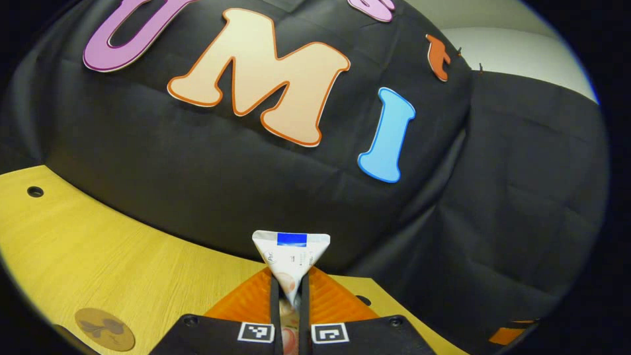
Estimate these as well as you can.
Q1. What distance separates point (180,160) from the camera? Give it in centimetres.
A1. Roughly 36.4 cm

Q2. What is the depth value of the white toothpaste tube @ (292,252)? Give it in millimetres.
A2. Roughly 122 mm

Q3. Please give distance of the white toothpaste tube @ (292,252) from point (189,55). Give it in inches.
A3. Roughly 17.8 in

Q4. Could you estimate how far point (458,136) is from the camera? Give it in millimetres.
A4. Roughly 702 mm

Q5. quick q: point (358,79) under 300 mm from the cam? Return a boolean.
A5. False

